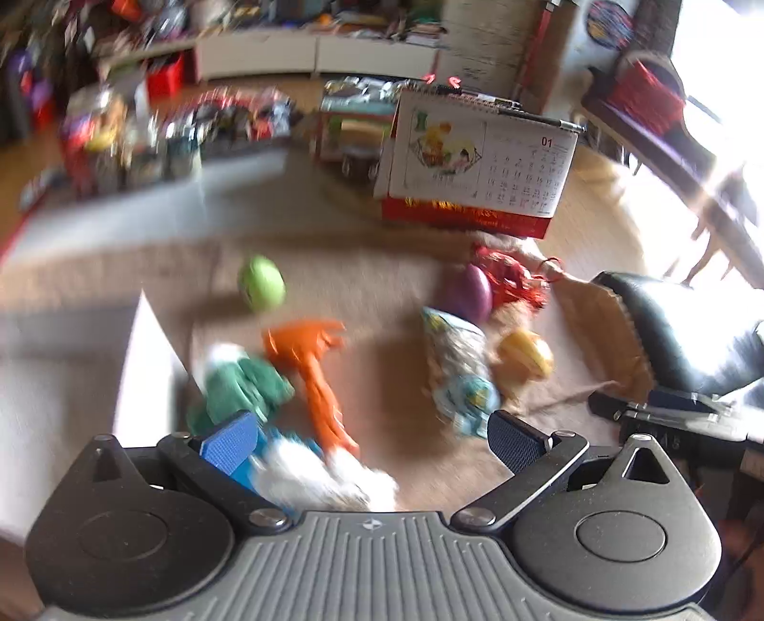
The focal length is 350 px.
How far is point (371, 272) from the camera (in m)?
0.380
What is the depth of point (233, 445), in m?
0.112
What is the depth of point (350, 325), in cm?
33.9
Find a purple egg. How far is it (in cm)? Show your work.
Position in the image: (468, 294)
Edge pixels: (450, 284), (491, 302)
Apparent size = sqrt((491 - 450)^2 + (302 - 284)^2) = 45 px
Real size: about 4.5 cm
Depth = focal length * real size / apparent size = 350 * 4.5 / 45 = 35.0 cm
